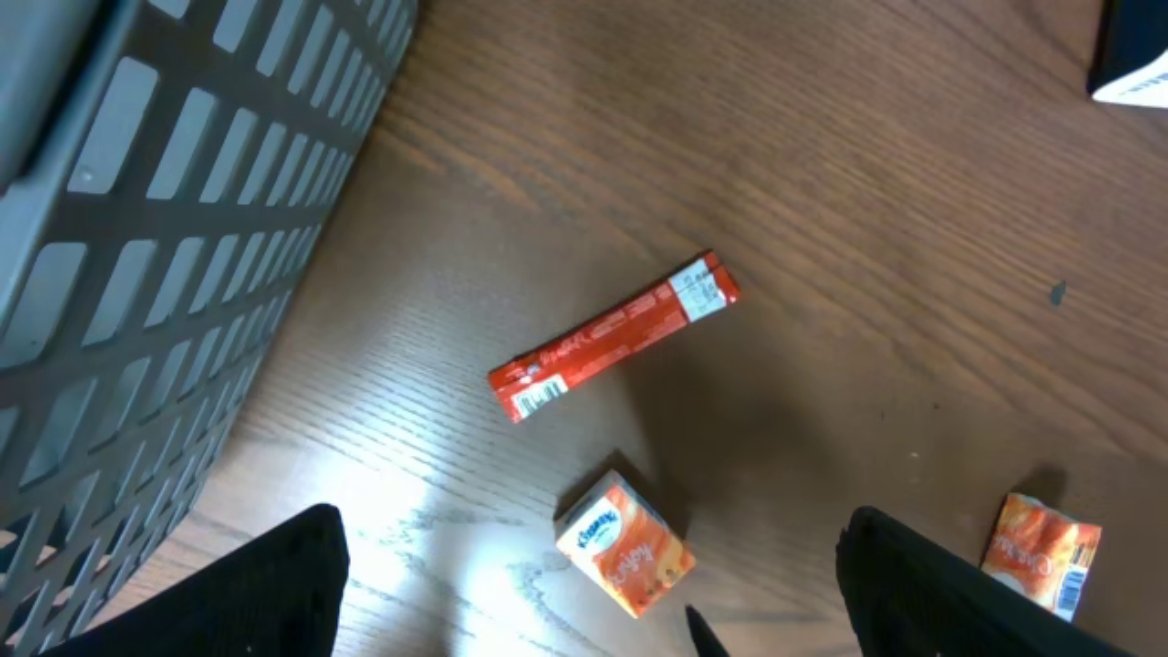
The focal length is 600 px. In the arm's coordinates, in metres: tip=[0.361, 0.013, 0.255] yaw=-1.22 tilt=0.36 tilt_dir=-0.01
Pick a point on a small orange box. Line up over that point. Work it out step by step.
Small orange box: at (617, 541)
Where the gripper would land: (527, 330)
Error right in the picture ≈ 0.053 m
Error up in the picture ≈ -0.126 m
Picture right, in the arm's axes = (cos(yaw), sin(yaw)) = (cos(-1.22), sin(-1.22)) = (0.344, -0.939)
Picture up, in the arm's axes = (-sin(yaw), cos(yaw)) = (0.939, 0.344)
Move = error right × picture right + error up × picture up = 0.053 × (0.344, -0.939) + (-0.126) × (0.939, 0.344) = (-0.100, -0.093) m
Goal = tip + move = (0.361, 0.013) + (-0.100, -0.093) = (0.261, -0.080) m
Length of the move = √((-0.100)² + (-0.093)²) = 0.137 m
Already lined up (within 0.02 m)? 0.137 ≥ 0.02, so no
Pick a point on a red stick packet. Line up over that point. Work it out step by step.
Red stick packet: at (699, 291)
Where the gripper would land: (527, 330)
Error right in the picture ≈ 0.103 m
Error up in the picture ≈ 0.024 m
Picture right, in the arm's axes = (cos(yaw), sin(yaw)) = (cos(-1.22), sin(-1.22)) = (0.344, -0.939)
Picture up, in the arm's axes = (-sin(yaw), cos(yaw)) = (0.939, 0.344)
Move = error right × picture right + error up × picture up = 0.103 × (0.344, -0.939) + 0.024 × (0.939, 0.344) = (0.058, -0.088) m
Goal = tip + move = (0.361, 0.013) + (0.058, -0.088) = (0.419, -0.075) m
Length of the move = √(0.058² + (-0.088)²) = 0.105 m
Already lined up (within 0.02 m)? 0.105 ≥ 0.02, so no
